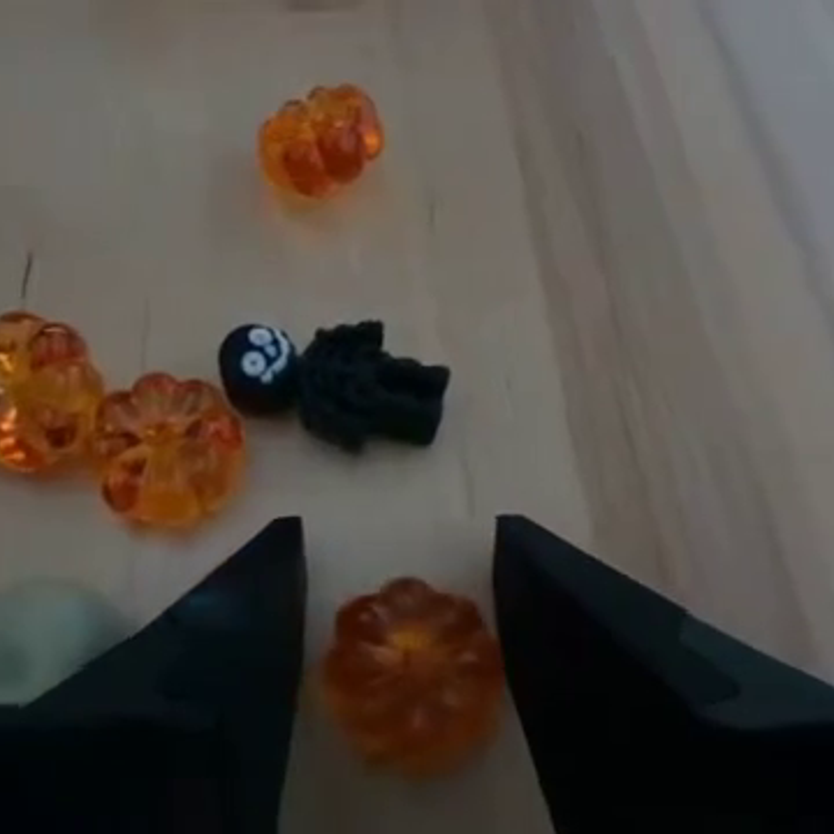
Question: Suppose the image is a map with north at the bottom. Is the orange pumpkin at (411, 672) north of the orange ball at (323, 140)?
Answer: yes

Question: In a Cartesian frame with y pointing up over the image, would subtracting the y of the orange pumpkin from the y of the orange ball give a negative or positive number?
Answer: positive

